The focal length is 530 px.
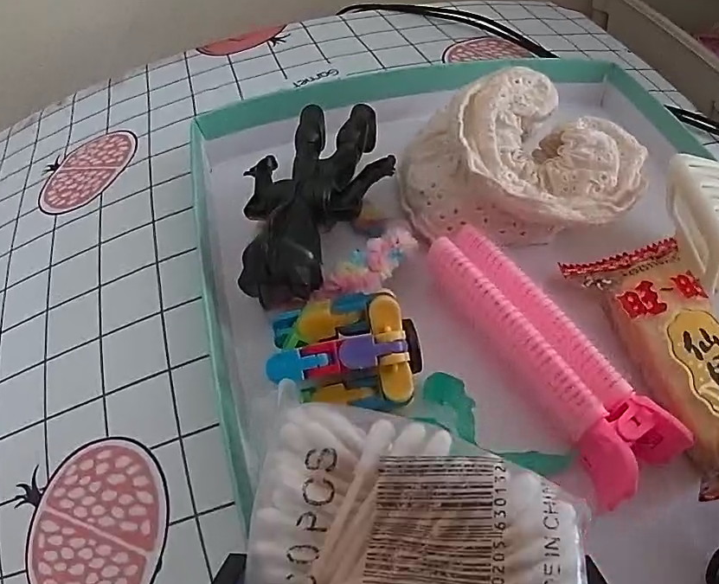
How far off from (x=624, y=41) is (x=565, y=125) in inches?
14.47

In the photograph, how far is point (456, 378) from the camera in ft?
0.54

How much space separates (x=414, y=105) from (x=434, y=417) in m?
0.17

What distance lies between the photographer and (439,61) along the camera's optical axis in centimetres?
32.2

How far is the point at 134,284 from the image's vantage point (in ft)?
0.72

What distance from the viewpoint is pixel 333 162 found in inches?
8.22

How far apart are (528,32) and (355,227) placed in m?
0.26

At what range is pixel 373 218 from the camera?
0.21m

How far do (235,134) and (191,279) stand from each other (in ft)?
0.26

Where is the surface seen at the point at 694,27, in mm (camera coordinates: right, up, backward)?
(357, 333, -467)

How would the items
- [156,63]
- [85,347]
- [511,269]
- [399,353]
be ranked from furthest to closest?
[156,63] → [85,347] → [511,269] → [399,353]

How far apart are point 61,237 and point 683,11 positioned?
616mm

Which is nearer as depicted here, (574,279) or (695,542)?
(695,542)

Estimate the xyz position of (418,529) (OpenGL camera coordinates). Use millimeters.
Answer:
(11, -44, -92)

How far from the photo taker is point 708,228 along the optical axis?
16.3 centimetres

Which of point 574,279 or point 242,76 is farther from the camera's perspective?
point 242,76

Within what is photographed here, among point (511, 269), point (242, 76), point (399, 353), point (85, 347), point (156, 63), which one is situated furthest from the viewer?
point (156, 63)

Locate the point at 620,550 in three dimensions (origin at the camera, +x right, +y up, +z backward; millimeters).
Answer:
(81, -76, -134)

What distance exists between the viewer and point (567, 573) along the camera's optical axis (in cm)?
8.1

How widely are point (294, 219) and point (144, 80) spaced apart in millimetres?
248

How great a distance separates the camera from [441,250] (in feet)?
0.60

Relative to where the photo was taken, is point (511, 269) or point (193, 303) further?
point (193, 303)

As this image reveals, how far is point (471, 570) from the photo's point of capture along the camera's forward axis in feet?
0.28
